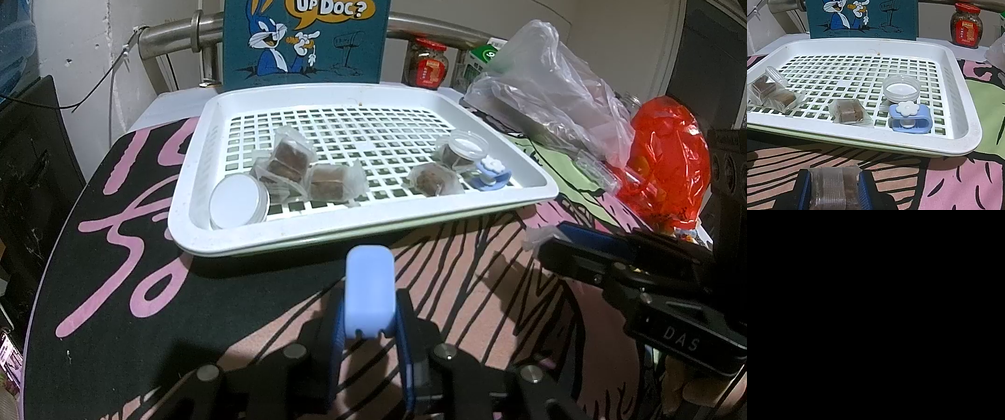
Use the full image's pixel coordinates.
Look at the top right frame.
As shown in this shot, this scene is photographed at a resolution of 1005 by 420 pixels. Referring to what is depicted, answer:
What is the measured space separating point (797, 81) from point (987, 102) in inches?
10.95

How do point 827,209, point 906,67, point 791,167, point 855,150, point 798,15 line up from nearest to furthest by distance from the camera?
point 827,209
point 791,167
point 855,150
point 906,67
point 798,15

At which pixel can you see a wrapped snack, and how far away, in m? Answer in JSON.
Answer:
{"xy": [832, 193], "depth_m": 0.107}

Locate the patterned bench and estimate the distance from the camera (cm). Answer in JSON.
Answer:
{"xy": [1004, 166], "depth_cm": 17.9}

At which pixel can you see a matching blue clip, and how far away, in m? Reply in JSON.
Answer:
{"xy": [909, 119], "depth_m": 0.198}

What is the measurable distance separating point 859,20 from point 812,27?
116mm

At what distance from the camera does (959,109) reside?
8.41 inches

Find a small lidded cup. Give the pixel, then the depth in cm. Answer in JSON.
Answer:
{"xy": [900, 89], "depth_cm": 22.1}

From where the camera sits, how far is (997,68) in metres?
0.359

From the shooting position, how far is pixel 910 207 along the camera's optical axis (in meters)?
0.150

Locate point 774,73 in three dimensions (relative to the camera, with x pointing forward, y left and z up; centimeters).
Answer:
(23.8, 12.4, 4.1)

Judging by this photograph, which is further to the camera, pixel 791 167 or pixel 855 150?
pixel 855 150

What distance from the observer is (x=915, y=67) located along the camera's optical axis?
1.094 ft

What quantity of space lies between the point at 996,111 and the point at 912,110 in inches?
5.62

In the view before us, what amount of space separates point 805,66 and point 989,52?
1.129 feet

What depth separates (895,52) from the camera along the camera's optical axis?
1.204 feet

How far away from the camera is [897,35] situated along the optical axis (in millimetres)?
454

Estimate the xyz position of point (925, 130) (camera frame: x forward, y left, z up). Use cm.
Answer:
(20.1, -4.8, -2.4)

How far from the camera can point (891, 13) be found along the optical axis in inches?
17.12

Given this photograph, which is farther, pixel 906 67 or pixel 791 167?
pixel 906 67

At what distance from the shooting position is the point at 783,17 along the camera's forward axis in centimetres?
61.7
